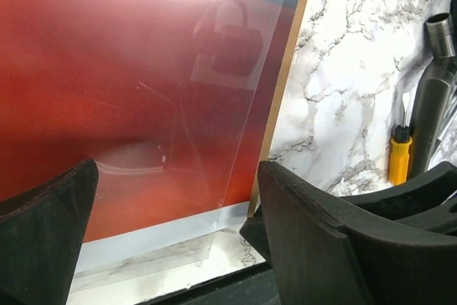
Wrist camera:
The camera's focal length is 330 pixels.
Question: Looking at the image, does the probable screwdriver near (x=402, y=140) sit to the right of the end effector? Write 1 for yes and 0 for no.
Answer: 1

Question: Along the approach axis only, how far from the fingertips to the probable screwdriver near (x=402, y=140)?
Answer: ~5.2 inches

